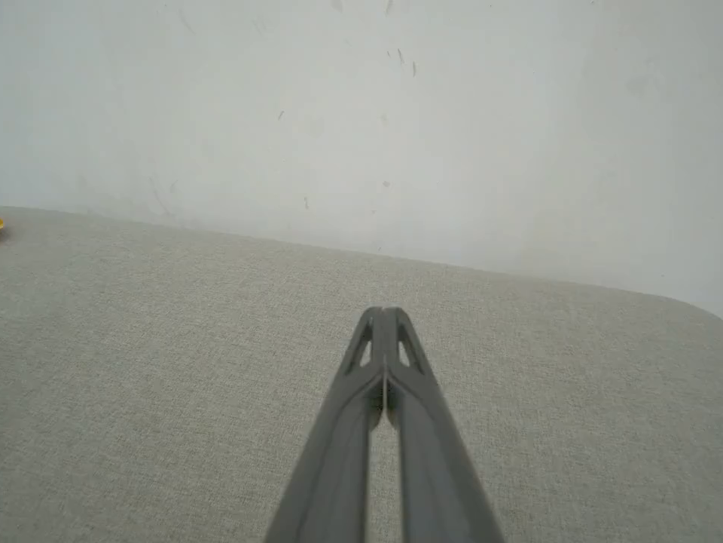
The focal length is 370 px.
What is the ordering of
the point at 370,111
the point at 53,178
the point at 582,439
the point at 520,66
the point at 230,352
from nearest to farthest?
the point at 582,439, the point at 230,352, the point at 520,66, the point at 370,111, the point at 53,178

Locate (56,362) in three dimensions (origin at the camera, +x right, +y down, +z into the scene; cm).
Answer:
(-22.2, 6.6, 27.8)

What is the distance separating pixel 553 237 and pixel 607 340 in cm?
23.2

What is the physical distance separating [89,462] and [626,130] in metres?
0.596

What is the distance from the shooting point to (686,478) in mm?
220

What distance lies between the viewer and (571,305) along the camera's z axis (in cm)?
37.8

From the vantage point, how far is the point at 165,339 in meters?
0.302

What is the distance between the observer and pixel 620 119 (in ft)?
1.384

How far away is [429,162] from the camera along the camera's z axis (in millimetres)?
507

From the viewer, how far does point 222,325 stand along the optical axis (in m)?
0.319

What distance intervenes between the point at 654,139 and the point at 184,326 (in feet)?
1.830

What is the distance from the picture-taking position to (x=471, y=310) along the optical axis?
359 mm

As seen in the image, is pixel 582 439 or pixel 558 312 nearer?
pixel 582 439

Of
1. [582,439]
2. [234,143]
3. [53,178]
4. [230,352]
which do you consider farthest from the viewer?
[53,178]

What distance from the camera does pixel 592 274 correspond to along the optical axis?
544 millimetres

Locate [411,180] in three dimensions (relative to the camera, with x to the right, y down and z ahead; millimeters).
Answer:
(71, -129, 527)

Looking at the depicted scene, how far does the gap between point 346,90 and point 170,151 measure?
0.994ft

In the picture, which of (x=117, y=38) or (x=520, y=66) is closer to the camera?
(x=520, y=66)

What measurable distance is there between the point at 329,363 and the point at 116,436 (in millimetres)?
140

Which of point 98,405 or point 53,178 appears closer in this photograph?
point 98,405

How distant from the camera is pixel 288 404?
0.256 meters

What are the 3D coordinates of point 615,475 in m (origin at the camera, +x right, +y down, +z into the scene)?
(0.160, 0.129, 0.220)

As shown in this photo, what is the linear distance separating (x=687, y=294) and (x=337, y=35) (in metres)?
0.623
